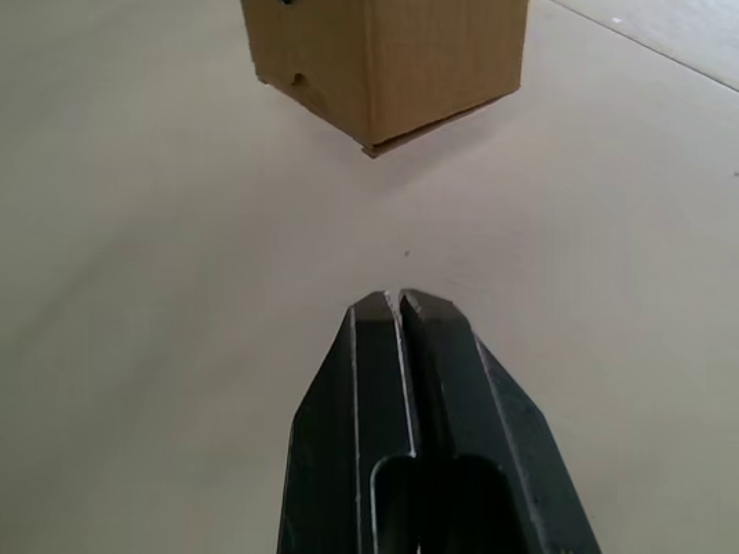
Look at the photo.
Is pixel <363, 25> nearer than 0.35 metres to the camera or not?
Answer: yep
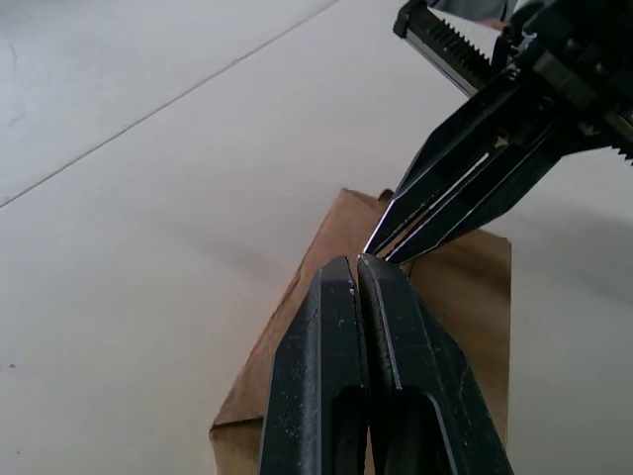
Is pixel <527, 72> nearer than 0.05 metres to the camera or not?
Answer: nope
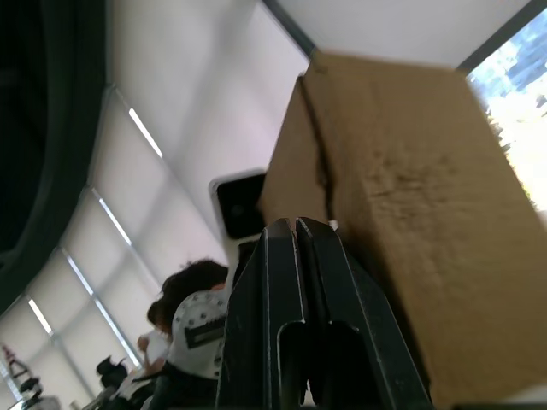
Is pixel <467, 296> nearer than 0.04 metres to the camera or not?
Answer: nope
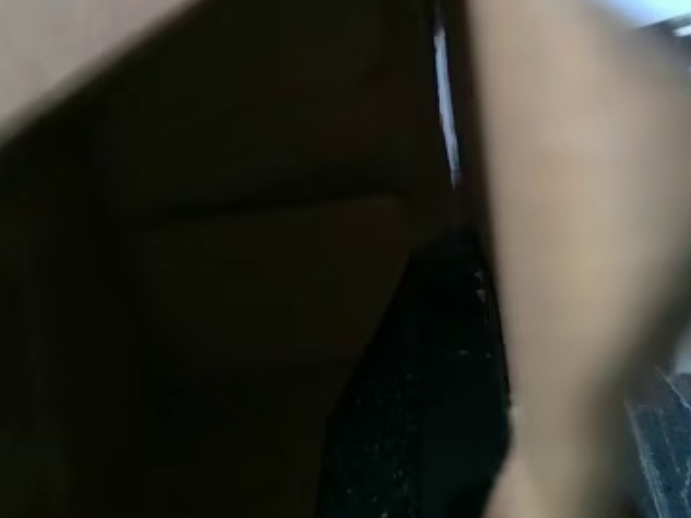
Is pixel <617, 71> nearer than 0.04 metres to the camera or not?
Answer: nope
